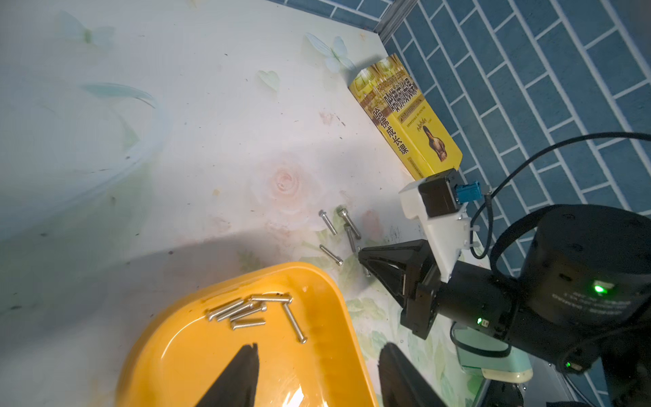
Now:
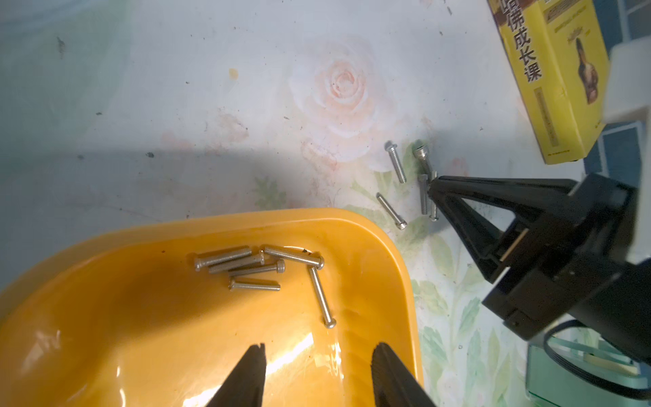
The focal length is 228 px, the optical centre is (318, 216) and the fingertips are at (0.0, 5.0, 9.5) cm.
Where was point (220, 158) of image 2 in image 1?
[214, 244]
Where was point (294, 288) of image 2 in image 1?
[275, 320]
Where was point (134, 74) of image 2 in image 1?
[156, 206]
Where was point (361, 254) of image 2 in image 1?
[314, 288]
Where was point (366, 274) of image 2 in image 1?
[319, 301]
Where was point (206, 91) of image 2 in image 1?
[201, 206]
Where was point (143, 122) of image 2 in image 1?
[164, 233]
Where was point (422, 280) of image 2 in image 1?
[363, 298]
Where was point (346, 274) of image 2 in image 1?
[307, 303]
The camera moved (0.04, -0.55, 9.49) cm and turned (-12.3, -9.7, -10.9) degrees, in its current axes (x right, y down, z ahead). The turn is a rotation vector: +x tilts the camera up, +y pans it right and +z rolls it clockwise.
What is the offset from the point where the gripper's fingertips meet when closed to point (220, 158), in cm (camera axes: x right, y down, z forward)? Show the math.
Match in image 1: (214, 244)
Lens distortion: small
With the camera's turn undone = (214, 244) rotated by (12.3, 9.7, 10.9) degrees = (259, 179)
Shift in x = 259 - 220 = 39 px
Pixels from centre = 259 - 318 = -59 px
Depth = (focal length × move right - pixels from centre × move ahead) / shift = (228 × 0.04 - (-59) × 9.49) / 39 = (9.12 - (-559.91)) / 39 = 569.03 / 39 = 14.6 cm
Right of the camera ≈ -6.3 cm
Down from the camera ≈ -3.5 cm
Offset = (right, down, depth) - fingertips = (-6.3, -3.5, 14.6) - (0.0, 5.0, 9.5) = (-6.3, -8.5, 5.1) cm
Between the fingers? no
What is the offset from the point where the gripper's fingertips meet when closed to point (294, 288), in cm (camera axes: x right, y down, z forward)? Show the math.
Match in image 1: (275, 320)
Lens distortion: small, but non-square pixels can throw off triangulation
Depth ≈ 16.0 cm
Right of the camera ≈ -1.7 cm
Down from the camera ≈ 4.7 cm
Offset = (right, down, depth) - fingertips = (-1.7, 4.7, 16.0) - (0.0, 5.0, 9.5) = (-1.7, -0.3, 6.5) cm
Between the fingers? no
